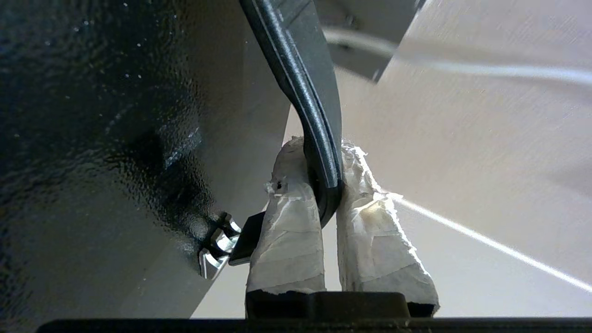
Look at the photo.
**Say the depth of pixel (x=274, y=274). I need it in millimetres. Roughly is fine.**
around 71 mm

